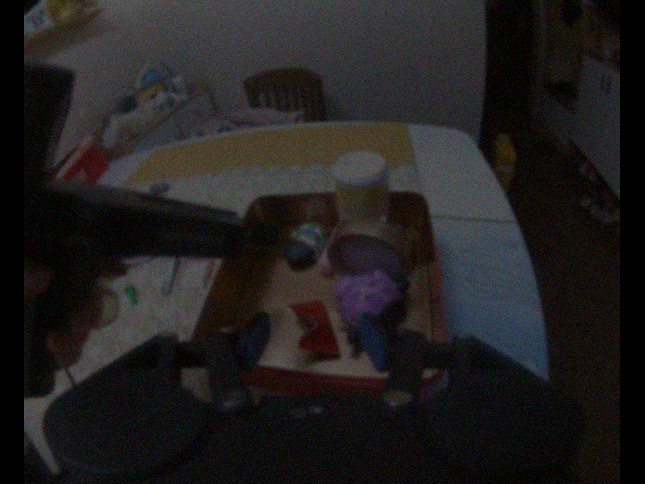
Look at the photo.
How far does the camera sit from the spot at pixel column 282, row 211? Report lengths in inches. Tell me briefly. The spot at pixel column 282, row 211 sits about 12.2 inches away.
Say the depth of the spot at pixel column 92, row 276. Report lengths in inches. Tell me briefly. 4.8 inches from the camera.
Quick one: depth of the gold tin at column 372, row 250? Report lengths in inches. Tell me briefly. About 8.5 inches.
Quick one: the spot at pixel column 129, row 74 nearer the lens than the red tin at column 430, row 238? no
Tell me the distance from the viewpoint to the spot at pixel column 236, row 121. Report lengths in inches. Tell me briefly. I'd say 40.8 inches.
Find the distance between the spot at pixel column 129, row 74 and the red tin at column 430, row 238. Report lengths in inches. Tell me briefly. Roughly 60.0 inches.
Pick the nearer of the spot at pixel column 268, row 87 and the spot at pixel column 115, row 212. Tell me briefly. The spot at pixel column 115, row 212 is the nearer one.
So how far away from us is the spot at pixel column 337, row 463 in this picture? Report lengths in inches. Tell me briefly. Close to 1.5 inches.
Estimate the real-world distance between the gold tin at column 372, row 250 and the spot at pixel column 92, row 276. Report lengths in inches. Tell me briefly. approx 7.8 inches
